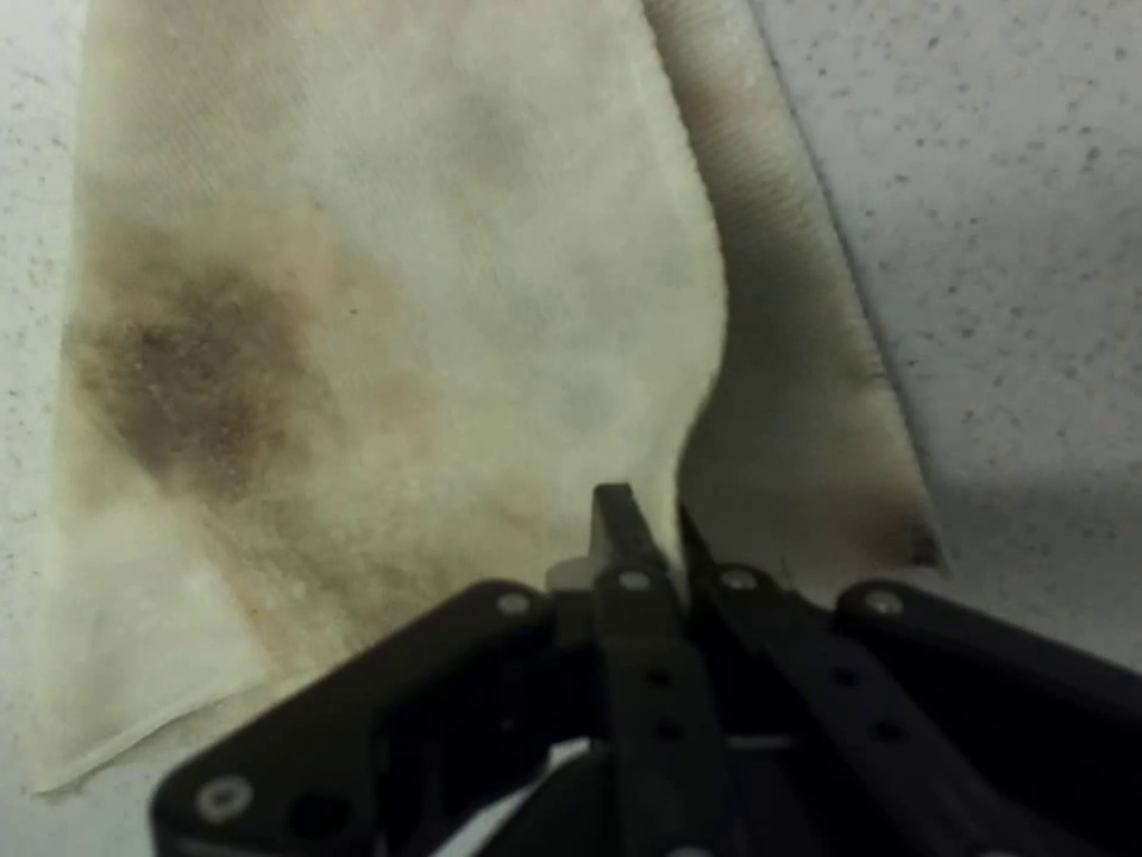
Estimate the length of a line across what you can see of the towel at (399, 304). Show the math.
True span ≈ 19.0 cm
Edges: (58, 398), (817, 189)
Span in the image = √((817 − 58)² + (398 − 189)²) = 787 px
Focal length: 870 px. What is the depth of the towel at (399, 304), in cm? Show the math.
Distance from the camera = focal length × true span ÷ span in the image = 870 × 19.0 ÷ 787 = 21.0 cm
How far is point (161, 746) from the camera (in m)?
0.271
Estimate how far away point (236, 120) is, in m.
0.192
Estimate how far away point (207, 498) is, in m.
0.231
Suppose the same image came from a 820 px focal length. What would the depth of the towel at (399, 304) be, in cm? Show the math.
Distance from the camera = focal length × true span ÷ span in the image = 820 × 19.0 ÷ 787 = 19.8 cm
